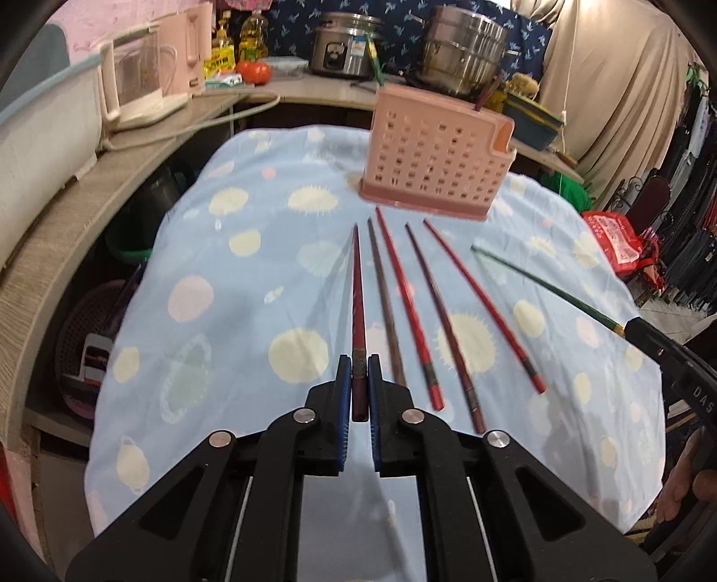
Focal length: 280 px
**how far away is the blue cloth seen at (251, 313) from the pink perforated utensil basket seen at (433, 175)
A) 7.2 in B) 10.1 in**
B

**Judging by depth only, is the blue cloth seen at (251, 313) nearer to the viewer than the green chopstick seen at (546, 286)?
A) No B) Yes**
B

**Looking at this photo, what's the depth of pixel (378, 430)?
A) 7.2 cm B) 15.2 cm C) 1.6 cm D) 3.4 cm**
A

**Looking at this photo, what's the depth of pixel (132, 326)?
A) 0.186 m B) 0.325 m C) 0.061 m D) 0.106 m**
A

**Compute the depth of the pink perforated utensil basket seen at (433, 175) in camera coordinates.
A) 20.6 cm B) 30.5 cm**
B

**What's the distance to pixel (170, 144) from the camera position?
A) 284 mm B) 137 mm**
A

